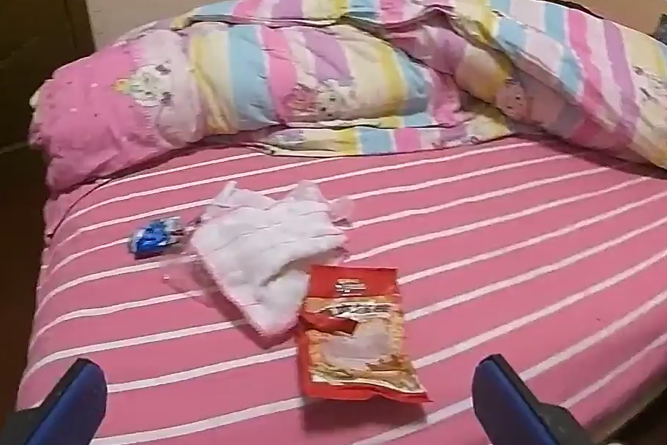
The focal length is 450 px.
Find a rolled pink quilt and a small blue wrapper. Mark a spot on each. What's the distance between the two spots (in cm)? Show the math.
Rolled pink quilt: at (360, 76), depth ≈ 84.1 cm
Small blue wrapper: at (152, 236), depth ≈ 64.1 cm
Difference in the image plane ≈ 46.4 cm
Depth difference = 84.1 - 64.1 = 20.0 cm
Distance = sqrt(difference in the image plane^2 + depth difference^2) = sqrt(46.4^2 + 20.0^2) = 50.5 cm
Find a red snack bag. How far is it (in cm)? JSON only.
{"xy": [356, 335], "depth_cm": 49.6}
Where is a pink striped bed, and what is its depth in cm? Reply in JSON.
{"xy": [507, 280], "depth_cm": 57.0}
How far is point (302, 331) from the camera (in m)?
0.502
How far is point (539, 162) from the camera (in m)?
0.812
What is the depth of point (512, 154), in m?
0.840
